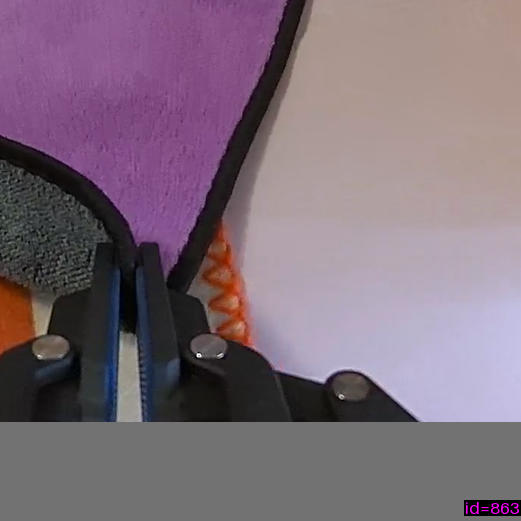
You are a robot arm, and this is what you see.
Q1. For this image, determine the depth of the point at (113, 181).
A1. 16.2 cm.

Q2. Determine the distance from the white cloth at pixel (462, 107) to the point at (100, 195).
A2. 15.8 cm.

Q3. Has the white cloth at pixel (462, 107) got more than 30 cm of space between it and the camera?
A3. Nope.

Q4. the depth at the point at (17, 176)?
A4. 13.1 cm.

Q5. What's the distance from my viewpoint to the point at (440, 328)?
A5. 16.2 cm.

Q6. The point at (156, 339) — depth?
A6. 8.3 cm.

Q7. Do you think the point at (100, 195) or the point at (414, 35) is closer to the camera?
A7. The point at (100, 195).

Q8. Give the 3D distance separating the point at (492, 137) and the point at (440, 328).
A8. 8.5 cm.

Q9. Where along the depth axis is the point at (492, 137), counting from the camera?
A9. 18.8 cm.

